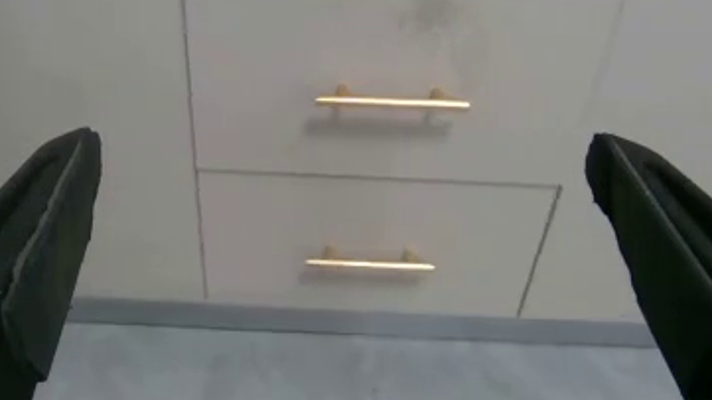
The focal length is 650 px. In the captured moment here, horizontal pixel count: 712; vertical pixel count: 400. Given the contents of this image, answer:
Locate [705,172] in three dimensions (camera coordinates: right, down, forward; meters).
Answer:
(0.386, -0.032, 0.749)

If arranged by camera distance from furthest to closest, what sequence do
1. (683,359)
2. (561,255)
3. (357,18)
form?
(561,255) → (357,18) → (683,359)

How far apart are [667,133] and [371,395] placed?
462 millimetres

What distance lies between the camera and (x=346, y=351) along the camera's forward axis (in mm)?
872

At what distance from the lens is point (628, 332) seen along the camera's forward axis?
3.023 feet

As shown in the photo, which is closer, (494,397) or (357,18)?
(357,18)

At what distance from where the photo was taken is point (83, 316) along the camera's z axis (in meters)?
0.875

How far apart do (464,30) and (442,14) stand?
0.028 m

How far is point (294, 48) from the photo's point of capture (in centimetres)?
62.1

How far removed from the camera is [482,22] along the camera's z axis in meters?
0.613

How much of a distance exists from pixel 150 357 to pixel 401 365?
0.330 metres

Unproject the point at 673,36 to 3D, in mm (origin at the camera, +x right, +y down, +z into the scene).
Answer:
(302, -157, 634)

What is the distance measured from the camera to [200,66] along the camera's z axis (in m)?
0.628

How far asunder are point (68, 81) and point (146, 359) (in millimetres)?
390

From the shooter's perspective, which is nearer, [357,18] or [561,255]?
[357,18]

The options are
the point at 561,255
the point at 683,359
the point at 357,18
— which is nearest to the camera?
the point at 683,359

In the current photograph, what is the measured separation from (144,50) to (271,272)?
13.33 inches

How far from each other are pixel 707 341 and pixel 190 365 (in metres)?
0.818

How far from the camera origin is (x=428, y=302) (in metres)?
0.885

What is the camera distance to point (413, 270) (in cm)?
83.8

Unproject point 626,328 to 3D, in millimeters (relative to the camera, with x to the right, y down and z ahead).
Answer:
(365, 174, 922)

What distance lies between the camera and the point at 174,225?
0.772m

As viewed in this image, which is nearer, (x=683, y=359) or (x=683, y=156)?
(x=683, y=359)
